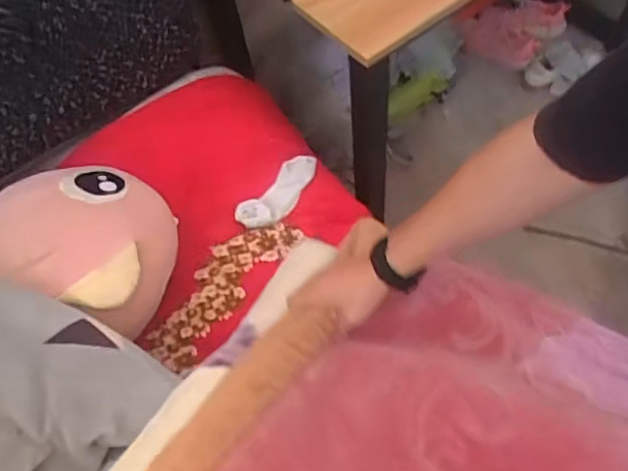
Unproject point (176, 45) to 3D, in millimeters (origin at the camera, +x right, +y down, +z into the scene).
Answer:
(-243, -337, 1058)

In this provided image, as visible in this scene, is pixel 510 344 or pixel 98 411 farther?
pixel 510 344

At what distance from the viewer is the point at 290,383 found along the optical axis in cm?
63.5

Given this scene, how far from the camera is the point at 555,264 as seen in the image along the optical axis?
153.2 centimetres

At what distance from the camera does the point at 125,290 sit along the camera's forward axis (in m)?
0.76

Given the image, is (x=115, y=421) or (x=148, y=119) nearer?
(x=115, y=421)

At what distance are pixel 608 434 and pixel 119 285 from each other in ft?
1.93

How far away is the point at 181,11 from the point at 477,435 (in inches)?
32.53

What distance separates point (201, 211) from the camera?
3.830 feet

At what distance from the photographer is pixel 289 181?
101.0 cm

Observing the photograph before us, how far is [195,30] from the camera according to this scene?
3.536ft

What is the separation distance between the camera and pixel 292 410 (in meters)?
0.62

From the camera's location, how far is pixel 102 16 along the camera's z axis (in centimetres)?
91.0

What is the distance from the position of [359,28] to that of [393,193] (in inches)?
33.72

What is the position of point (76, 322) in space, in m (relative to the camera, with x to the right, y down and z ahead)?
(-0.276, 0.101, 0.693)

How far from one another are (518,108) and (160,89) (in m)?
1.34

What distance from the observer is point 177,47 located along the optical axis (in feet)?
3.49

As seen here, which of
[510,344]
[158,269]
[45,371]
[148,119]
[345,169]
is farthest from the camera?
[345,169]

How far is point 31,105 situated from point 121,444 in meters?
0.53

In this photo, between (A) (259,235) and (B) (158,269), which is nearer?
(B) (158,269)

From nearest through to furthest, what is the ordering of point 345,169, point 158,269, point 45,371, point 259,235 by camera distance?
1. point 45,371
2. point 158,269
3. point 259,235
4. point 345,169

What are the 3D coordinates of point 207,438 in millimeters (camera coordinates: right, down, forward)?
(-99, 189, 555)

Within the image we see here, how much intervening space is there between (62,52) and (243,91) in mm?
417
